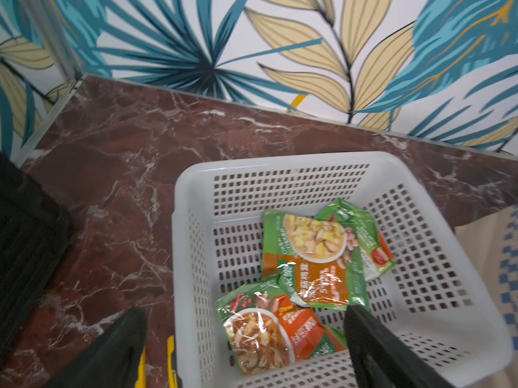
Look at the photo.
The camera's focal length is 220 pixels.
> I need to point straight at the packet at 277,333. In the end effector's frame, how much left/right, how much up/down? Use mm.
Right by 41 mm, then down by 190 mm
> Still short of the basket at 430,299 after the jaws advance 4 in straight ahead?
Yes
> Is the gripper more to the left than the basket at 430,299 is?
Yes
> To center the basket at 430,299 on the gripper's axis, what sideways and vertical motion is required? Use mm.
Right by 254 mm, then down by 174 mm
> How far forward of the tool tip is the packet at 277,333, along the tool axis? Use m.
0.110 m
